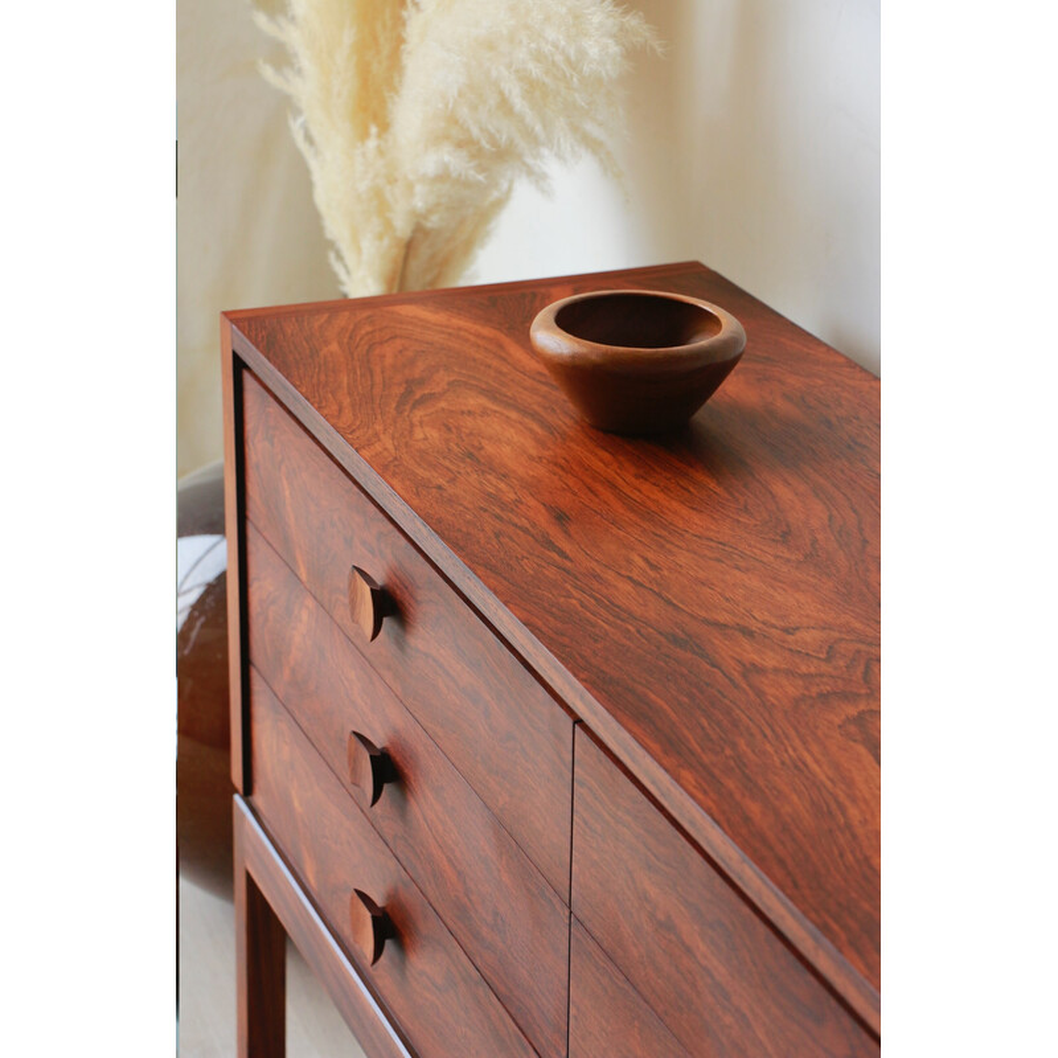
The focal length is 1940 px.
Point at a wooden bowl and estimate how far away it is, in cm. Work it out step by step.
Position in the image: (638, 356)
Opposite edges: (534, 348), (738, 359)
Size in pixels = sqrt((738 - 534)^2 + (359 - 348)^2) = 204 px
Real size ≈ 13.1 cm
Depth = focal length * real size / size in pixels = 1940 * 13.1 / 204 = 124.6 cm
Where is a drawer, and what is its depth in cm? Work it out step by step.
Position in the image: (414, 635)
Opposite edges: (244, 385), (565, 901)
Size in pixels = sqrt((565 - 244)^2 + (901 - 385)^2) = 608 px
Real size ≈ 37.7 cm
Depth = focal length * real size / size in pixels = 1940 * 37.7 / 608 = 120.3 cm
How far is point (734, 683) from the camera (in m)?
1.015
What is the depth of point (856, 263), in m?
1.510
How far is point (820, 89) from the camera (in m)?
1.517
